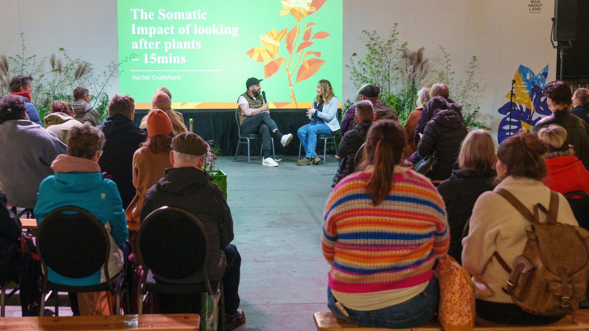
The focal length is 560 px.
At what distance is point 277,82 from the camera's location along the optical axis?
30.7ft

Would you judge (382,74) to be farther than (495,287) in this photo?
Yes

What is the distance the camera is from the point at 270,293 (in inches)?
138

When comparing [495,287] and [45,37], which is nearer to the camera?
[495,287]

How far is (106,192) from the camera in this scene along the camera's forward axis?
2.52 meters

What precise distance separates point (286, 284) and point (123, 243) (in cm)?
128

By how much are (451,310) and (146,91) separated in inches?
308

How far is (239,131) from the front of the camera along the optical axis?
898 cm

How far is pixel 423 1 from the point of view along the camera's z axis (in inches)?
373

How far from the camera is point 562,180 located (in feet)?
9.87

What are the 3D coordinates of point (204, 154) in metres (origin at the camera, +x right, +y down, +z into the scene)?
(-0.43, -0.05, 2.69)

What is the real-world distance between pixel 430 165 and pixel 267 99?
16.8ft

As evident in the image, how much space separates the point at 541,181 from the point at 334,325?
0.97 meters

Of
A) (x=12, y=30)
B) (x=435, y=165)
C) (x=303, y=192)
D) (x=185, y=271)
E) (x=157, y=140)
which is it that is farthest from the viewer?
(x=12, y=30)

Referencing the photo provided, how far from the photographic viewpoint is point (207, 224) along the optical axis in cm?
256

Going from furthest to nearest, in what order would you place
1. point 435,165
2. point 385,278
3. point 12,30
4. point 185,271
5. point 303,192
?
point 12,30 > point 303,192 > point 435,165 > point 185,271 > point 385,278

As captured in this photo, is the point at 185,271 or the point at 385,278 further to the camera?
the point at 185,271

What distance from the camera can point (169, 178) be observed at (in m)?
2.58

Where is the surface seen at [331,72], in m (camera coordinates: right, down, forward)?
(0.61, -1.54, 9.41)

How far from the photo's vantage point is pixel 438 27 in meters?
9.56

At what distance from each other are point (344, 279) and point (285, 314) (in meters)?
1.19

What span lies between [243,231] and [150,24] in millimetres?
5376

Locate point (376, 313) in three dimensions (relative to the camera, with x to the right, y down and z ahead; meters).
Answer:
(0.30, 0.55, 2.11)
